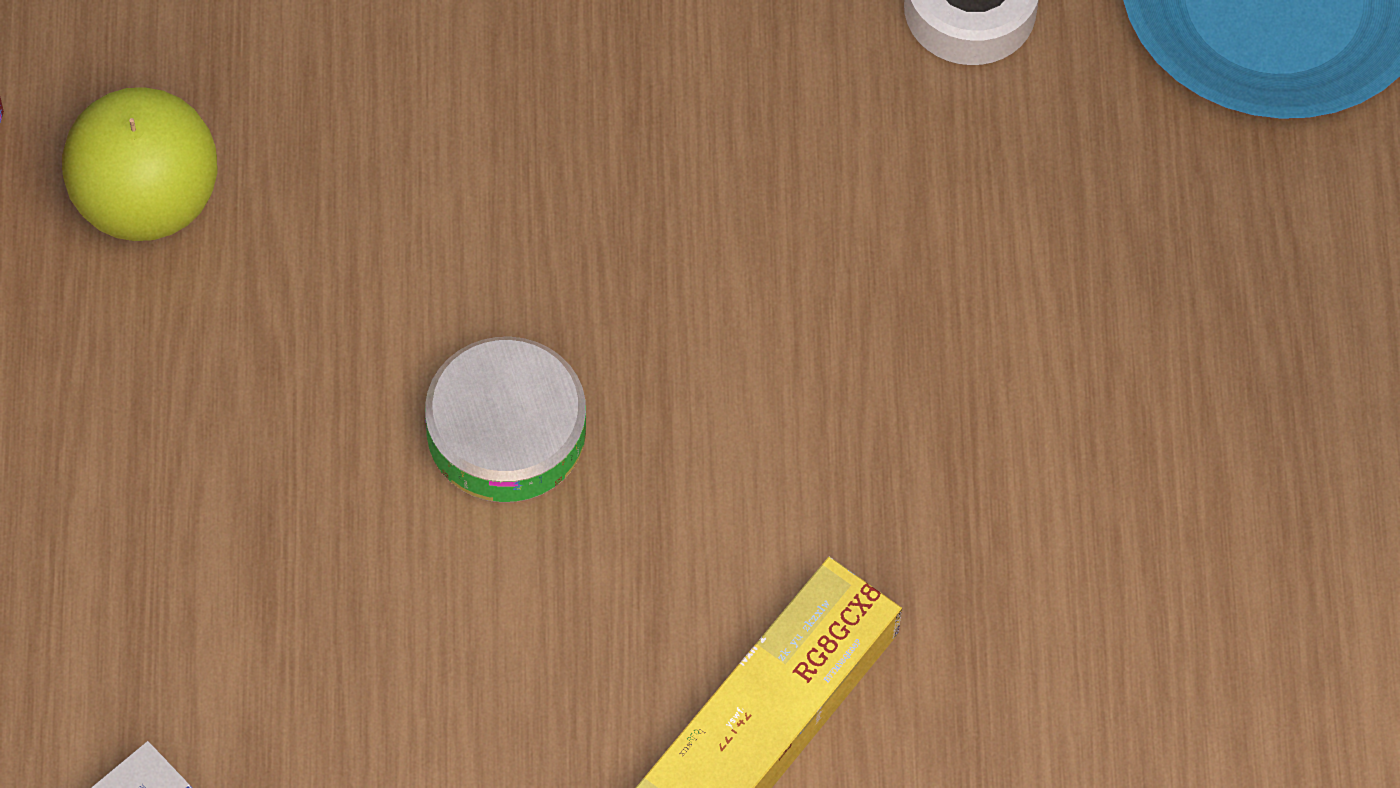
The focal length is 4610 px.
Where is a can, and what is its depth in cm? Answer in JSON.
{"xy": [505, 419], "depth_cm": 242.9}
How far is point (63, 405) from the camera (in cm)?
246.6
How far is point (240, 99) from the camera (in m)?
2.55
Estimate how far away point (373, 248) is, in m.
2.51
